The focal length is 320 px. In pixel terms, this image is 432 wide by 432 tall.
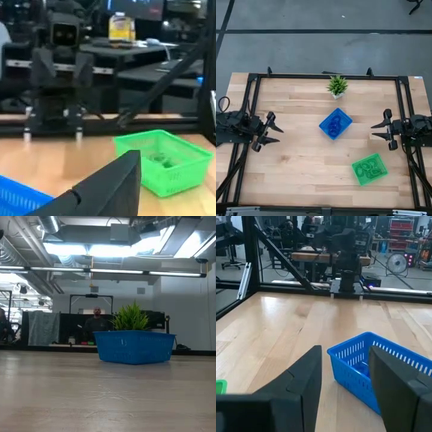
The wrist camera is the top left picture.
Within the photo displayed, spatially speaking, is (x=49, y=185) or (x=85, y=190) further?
(x=49, y=185)

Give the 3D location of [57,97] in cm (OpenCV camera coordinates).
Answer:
(-10.7, -2.3, 75.7)

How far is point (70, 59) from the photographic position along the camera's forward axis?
0.59 metres

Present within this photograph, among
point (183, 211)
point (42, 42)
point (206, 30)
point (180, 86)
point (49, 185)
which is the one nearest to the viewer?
point (183, 211)

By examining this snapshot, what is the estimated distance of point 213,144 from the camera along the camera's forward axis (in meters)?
0.76

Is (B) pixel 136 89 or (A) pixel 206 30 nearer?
(A) pixel 206 30

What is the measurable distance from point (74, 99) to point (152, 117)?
9.88 inches

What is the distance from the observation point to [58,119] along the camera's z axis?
2.517ft

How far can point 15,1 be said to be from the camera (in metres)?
3.16

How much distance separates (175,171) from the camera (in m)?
0.50

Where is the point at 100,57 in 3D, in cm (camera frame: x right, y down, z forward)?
(-1.1, -9.2, 60.4)

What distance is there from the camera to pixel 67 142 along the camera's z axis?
753 mm

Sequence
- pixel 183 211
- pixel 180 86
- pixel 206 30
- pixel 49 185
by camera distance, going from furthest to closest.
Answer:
pixel 180 86, pixel 206 30, pixel 49 185, pixel 183 211

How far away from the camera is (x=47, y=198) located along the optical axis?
41.1cm

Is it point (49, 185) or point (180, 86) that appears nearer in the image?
point (49, 185)

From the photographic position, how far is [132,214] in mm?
94

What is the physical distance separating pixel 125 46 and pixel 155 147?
2.544ft

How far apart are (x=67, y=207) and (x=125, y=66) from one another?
1.22 metres

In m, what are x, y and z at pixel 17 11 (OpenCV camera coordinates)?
(-0.803, -0.884, 3.177)

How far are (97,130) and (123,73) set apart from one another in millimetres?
513

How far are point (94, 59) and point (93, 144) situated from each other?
0.22m

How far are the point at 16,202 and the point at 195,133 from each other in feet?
1.69

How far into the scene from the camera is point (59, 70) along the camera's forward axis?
58.9cm
